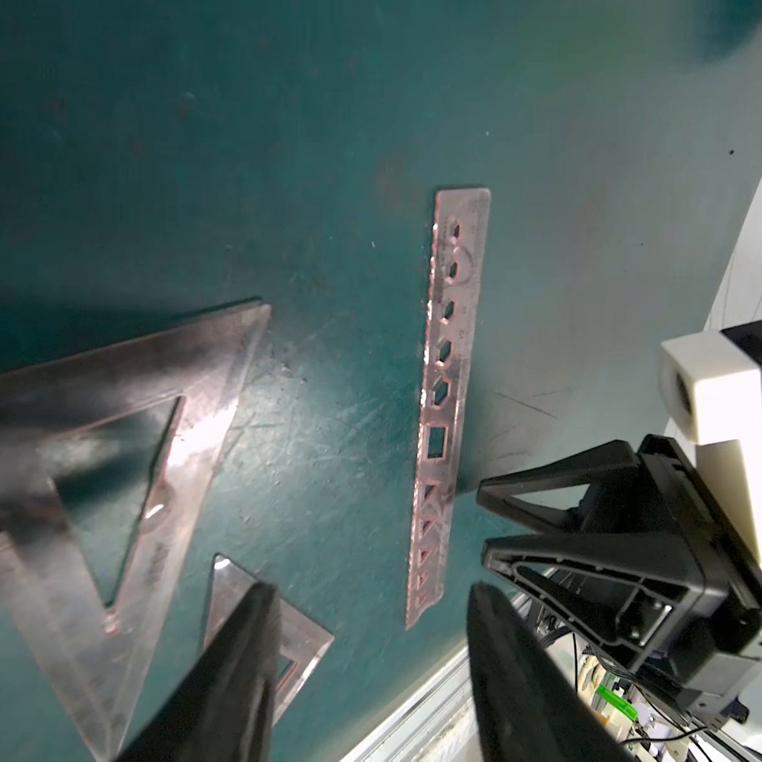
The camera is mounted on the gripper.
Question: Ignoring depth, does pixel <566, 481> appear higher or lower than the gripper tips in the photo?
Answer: Pixel <566, 481> is higher in the photo.

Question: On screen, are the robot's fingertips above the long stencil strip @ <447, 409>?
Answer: No.

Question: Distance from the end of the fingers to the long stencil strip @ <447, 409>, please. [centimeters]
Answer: Around 10.5 centimeters to the long stencil strip @ <447, 409>.

